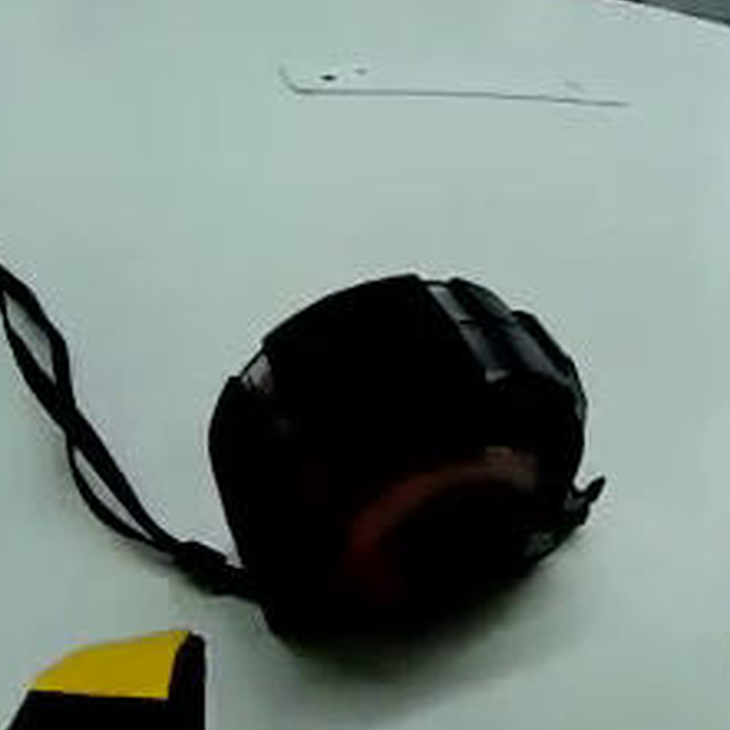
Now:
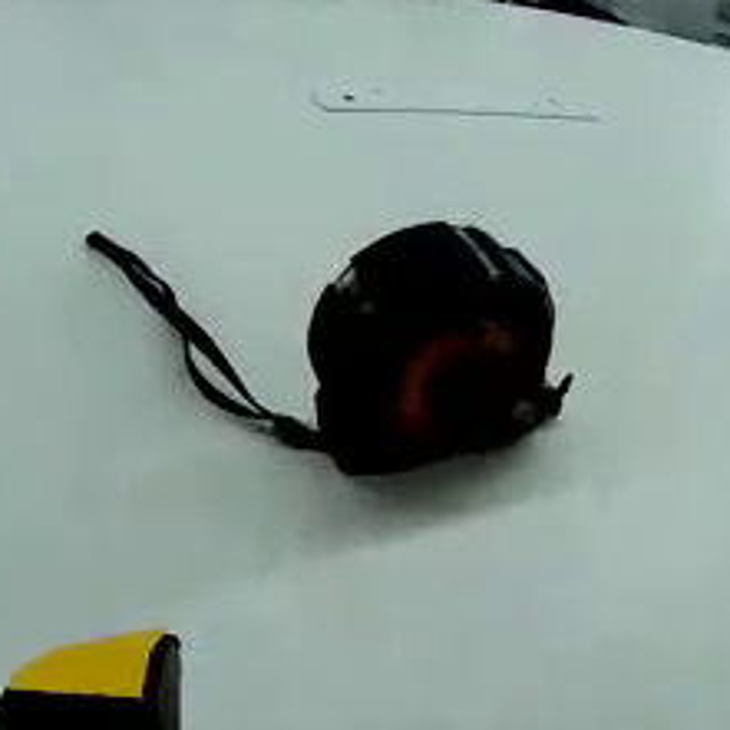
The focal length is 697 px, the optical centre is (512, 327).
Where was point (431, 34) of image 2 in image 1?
[428, 10]
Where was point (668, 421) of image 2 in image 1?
[725, 519]
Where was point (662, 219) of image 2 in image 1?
[700, 228]
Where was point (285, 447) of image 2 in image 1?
[197, 588]
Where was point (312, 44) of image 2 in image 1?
[294, 19]
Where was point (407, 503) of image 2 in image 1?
[367, 678]
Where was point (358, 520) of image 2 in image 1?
[295, 707]
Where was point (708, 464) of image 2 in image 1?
out of view
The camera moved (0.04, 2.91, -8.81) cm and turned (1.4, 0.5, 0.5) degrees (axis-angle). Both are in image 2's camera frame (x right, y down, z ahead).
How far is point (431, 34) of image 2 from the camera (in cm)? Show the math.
Match in image 1: (428, 10)
Lens distortion: too large to triangulate
Depth ≈ 85.2 cm
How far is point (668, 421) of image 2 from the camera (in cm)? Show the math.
Match in image 1: (725, 519)
Lens distortion: too large to triangulate
Depth ≈ 31.8 cm
